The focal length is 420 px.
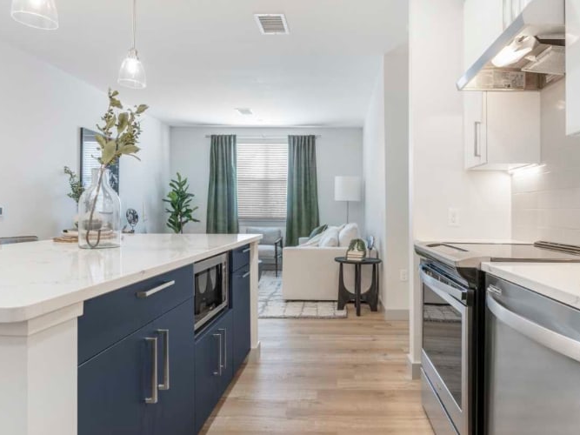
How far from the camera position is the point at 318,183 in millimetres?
7758

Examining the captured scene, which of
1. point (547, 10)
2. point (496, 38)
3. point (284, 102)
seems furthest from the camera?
point (284, 102)

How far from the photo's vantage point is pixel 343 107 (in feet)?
20.3

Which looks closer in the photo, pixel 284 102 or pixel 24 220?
pixel 24 220

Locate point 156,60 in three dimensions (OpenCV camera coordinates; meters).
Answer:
(-1.35, -1.60, 4.45)

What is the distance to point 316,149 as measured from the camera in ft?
25.4

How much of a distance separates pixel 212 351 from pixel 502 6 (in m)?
1.98

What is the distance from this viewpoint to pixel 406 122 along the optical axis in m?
4.04

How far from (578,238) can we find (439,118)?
3.55ft

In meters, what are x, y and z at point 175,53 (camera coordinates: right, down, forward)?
(-1.10, -1.60, 4.23)

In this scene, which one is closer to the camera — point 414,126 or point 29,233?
point 414,126

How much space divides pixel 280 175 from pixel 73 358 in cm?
702

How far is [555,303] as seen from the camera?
94cm

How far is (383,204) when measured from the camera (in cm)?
411

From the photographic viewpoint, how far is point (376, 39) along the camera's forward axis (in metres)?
3.69

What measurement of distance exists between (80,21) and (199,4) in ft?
3.54

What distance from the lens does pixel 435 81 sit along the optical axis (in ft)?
8.15

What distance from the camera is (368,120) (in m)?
6.13

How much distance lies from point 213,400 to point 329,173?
19.7ft

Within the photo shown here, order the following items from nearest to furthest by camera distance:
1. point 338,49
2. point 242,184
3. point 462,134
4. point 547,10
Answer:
point 547,10 → point 462,134 → point 338,49 → point 242,184

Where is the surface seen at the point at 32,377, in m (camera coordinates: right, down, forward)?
(-0.46, 0.29, 0.81)

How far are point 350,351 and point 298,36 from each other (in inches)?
107

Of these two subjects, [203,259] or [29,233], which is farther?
[29,233]
